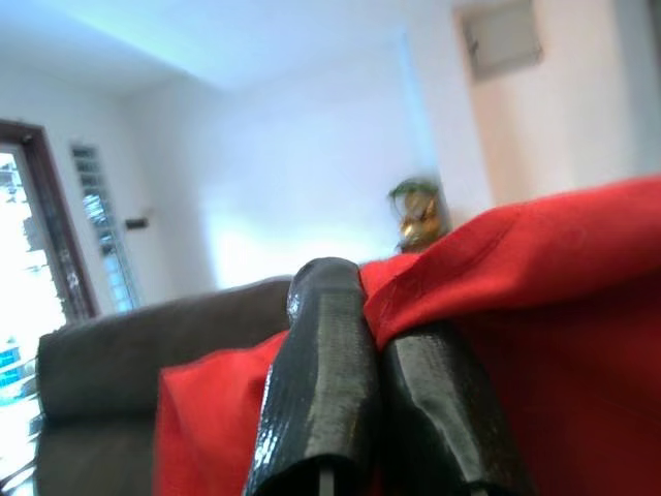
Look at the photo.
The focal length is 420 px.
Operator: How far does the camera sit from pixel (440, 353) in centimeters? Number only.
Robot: 5.8
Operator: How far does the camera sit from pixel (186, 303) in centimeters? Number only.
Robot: 84.7
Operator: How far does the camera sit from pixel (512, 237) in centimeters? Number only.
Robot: 6.6
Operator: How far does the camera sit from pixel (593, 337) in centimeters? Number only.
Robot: 6.9
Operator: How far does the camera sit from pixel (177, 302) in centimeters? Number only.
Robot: 86.1
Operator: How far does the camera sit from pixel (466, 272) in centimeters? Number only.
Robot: 6.7
